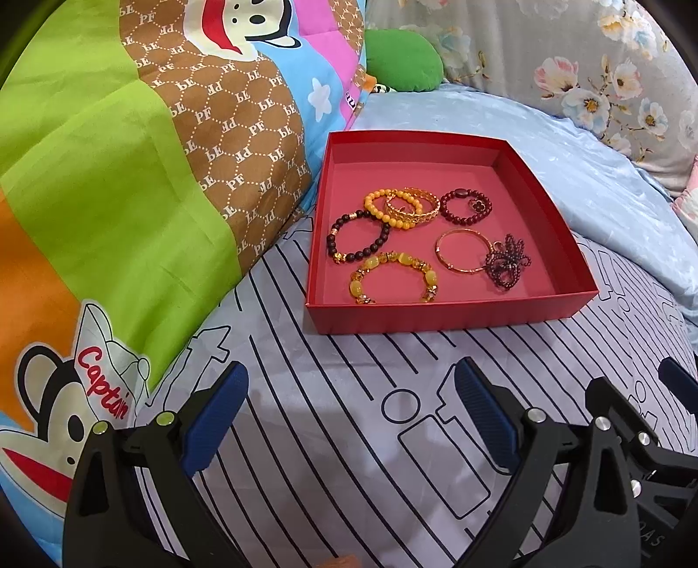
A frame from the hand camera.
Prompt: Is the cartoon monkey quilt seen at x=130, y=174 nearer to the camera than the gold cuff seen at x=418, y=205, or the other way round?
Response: the cartoon monkey quilt

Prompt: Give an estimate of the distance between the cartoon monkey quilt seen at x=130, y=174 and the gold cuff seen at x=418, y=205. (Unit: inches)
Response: 10.8 inches

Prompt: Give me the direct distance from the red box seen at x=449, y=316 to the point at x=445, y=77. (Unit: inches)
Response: 42.1 inches

